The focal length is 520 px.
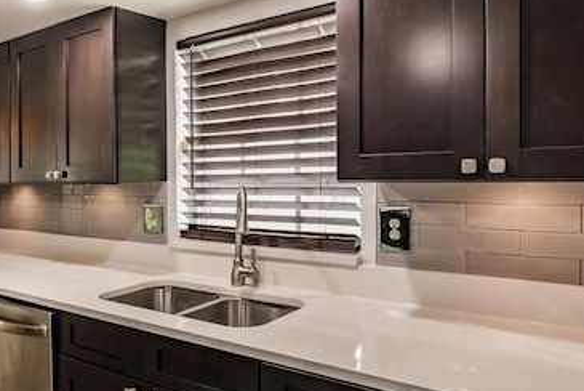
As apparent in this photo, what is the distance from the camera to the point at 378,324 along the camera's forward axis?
5.36ft

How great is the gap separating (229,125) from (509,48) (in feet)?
4.59

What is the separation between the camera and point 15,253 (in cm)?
330

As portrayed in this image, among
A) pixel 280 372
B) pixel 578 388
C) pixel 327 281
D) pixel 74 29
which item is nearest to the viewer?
pixel 578 388

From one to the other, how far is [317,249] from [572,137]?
1105 millimetres

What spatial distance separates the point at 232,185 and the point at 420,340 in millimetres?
1235

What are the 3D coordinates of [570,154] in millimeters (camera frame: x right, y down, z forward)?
(655, -97, 1215)

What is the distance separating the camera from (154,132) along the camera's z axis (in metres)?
2.53

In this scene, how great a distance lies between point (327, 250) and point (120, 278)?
40.9 inches

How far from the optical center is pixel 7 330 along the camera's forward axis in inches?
87.9

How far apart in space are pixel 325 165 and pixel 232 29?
2.58 feet

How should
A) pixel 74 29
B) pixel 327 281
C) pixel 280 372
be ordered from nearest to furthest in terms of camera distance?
pixel 280 372, pixel 327 281, pixel 74 29

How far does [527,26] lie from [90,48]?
76.3 inches

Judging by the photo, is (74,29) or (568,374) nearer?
(568,374)

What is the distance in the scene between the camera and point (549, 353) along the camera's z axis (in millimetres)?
1347

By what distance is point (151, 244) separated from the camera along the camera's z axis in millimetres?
2663

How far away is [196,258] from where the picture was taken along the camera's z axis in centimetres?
246

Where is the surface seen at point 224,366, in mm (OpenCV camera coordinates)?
(-195, 494, 1539)

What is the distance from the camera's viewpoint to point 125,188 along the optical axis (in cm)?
281

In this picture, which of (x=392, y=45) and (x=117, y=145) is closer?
(x=392, y=45)

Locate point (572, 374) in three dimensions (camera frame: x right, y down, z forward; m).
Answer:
(0.65, 0.41, 1.22)

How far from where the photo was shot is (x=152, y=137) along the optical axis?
2519 mm

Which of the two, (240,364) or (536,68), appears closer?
(536,68)
